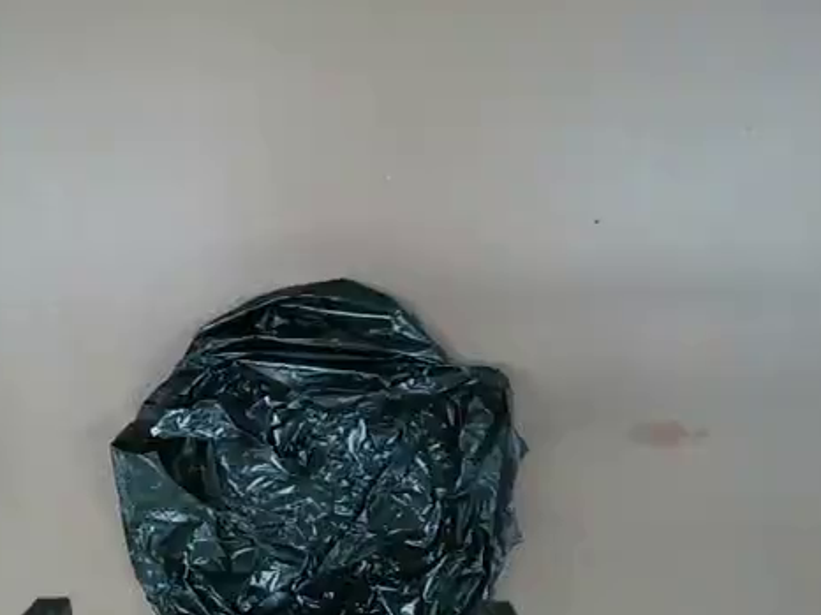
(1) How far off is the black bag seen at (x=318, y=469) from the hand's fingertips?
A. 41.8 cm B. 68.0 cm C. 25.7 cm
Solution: A
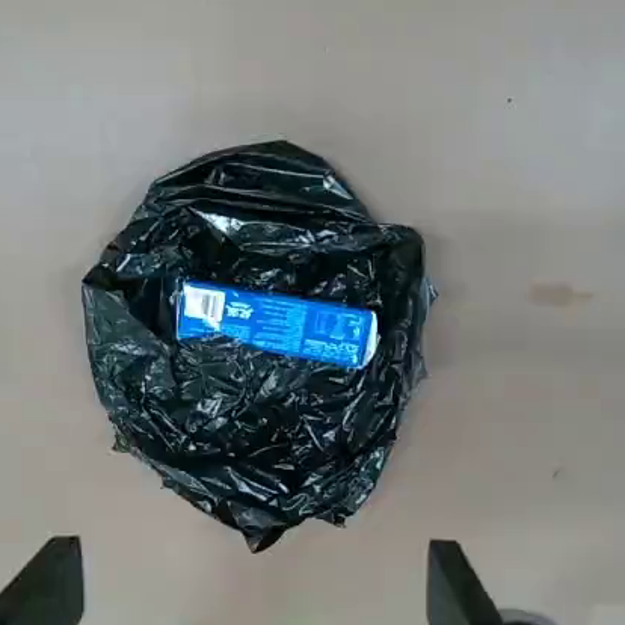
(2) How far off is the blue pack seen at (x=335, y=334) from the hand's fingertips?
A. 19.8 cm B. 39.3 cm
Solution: B
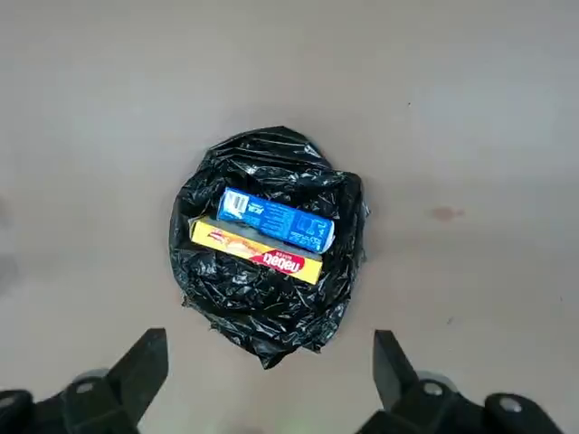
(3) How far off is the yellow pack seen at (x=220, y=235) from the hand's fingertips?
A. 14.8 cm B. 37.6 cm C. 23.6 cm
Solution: B
